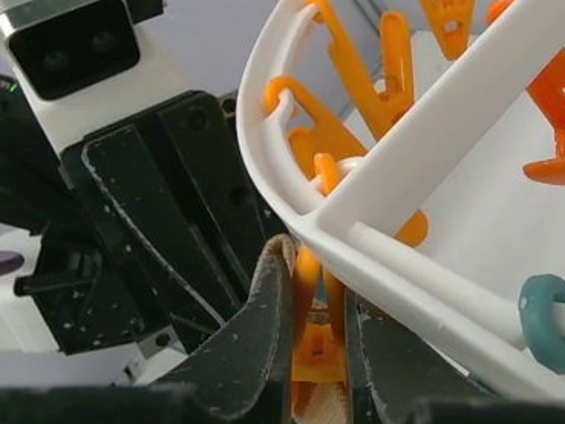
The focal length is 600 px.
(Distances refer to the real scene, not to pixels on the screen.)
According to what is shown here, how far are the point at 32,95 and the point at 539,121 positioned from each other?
53.9cm

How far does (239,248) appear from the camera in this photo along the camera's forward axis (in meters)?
0.219

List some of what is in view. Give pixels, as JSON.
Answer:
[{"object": "hanger", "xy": [464, 109]}]

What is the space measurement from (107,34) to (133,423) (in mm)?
203

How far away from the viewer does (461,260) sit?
1.907 feet

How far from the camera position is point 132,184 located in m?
0.218

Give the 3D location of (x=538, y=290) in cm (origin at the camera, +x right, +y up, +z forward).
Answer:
(4.3, -1.3, 9.8)

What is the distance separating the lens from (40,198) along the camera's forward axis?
0.303m

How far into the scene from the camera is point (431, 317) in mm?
96

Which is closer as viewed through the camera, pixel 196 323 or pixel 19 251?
pixel 196 323

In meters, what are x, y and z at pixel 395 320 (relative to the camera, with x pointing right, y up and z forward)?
(0.020, -0.019, 0.103)

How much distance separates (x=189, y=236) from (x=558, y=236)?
0.419 m

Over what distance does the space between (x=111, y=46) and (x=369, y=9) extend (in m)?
0.777

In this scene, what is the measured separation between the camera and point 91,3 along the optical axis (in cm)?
20.2

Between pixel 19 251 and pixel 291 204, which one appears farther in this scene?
pixel 19 251

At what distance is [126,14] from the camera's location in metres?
0.212

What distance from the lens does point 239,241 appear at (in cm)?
22.0

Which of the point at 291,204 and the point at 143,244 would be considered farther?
the point at 143,244
